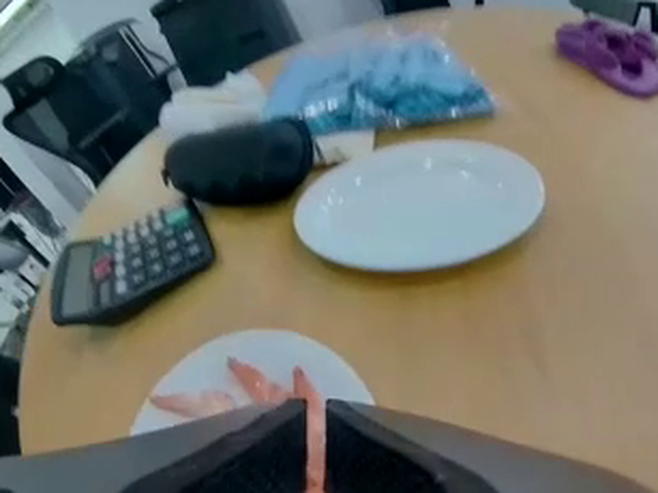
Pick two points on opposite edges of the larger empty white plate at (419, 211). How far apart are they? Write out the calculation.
Actual size ≈ 17.8 cm
Edges: (293, 225), (546, 189)
Size in the image = √((546 − 293)² + (225 − 189)²) = 256 px
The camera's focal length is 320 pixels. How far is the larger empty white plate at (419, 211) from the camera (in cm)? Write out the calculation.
Depth = focal length × actual size / size in the image = 320 × 17.8 / 256 = 22.2 cm
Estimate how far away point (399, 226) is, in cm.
21.8
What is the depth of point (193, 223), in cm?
28.2
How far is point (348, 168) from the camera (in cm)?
26.1
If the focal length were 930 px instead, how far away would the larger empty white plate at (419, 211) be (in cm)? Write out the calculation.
Depth = focal length × actual size / size in the image = 930 × 17.8 / 256 = 64.7 cm
